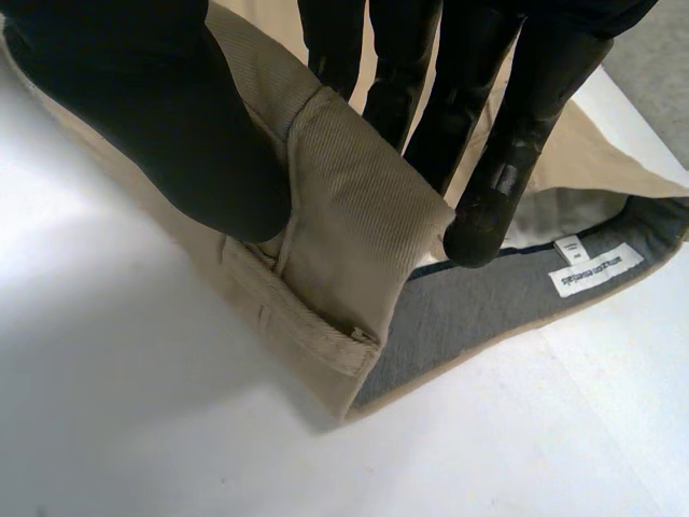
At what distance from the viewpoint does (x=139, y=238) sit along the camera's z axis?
0.499 feet

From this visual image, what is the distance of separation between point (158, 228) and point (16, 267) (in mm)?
44

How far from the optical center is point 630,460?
0.227 meters

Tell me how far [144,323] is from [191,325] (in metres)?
0.015

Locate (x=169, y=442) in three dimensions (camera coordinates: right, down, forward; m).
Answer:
(-0.052, 0.057, 0.129)

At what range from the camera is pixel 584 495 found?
0.199 m

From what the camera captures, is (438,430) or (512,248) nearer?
(438,430)

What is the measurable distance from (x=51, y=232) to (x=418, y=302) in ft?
0.492

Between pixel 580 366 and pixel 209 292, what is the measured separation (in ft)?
0.690

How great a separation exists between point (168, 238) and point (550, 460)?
197 mm

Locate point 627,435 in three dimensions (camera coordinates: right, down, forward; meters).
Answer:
(0.160, 0.101, 0.235)

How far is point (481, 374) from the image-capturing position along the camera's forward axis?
0.662 feet

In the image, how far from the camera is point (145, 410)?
0.130 metres

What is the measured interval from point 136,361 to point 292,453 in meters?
0.060

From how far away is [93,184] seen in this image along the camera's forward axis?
153mm

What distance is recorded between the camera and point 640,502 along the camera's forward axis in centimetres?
21.6

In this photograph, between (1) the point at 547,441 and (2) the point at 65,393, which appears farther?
(1) the point at 547,441

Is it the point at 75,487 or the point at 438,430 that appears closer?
the point at 75,487

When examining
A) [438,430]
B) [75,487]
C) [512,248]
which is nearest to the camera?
[75,487]

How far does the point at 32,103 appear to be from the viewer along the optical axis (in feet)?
0.513

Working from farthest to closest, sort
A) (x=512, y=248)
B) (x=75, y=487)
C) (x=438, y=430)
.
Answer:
(x=512, y=248), (x=438, y=430), (x=75, y=487)

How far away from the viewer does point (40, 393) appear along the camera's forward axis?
0.120 metres

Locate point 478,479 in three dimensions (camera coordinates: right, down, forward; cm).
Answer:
(5.7, 9.3, 17.4)
